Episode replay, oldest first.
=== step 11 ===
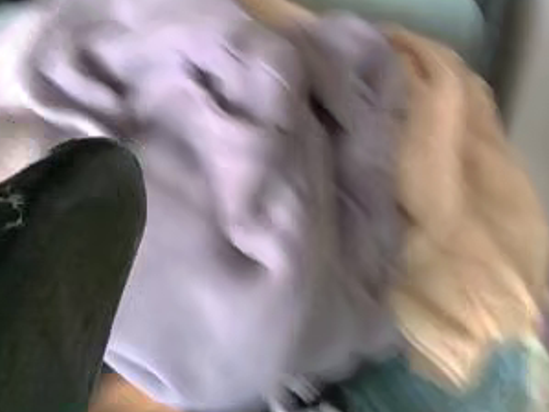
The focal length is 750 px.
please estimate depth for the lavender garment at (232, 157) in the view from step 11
26.1 cm
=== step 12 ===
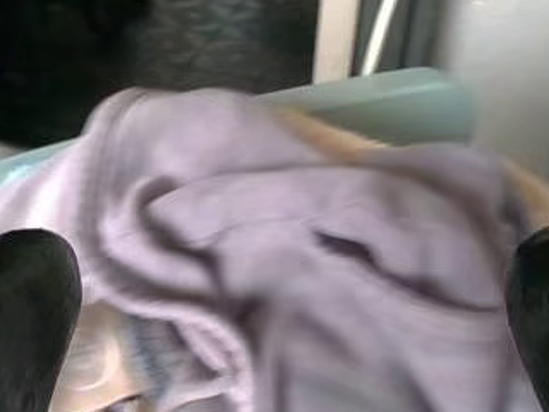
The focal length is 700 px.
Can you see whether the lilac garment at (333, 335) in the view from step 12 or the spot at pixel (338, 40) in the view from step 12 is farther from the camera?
the spot at pixel (338, 40) in the view from step 12
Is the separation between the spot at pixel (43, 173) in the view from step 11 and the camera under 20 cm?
yes
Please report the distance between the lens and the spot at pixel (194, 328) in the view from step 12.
23.4 cm
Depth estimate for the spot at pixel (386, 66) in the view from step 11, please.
31.6 cm
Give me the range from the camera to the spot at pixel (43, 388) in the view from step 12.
9.0 cm
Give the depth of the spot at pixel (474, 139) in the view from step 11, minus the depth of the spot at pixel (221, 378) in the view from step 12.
15.0 cm
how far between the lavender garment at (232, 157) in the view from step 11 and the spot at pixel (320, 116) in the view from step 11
5.4 cm
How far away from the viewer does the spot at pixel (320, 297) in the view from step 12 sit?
23.0 cm
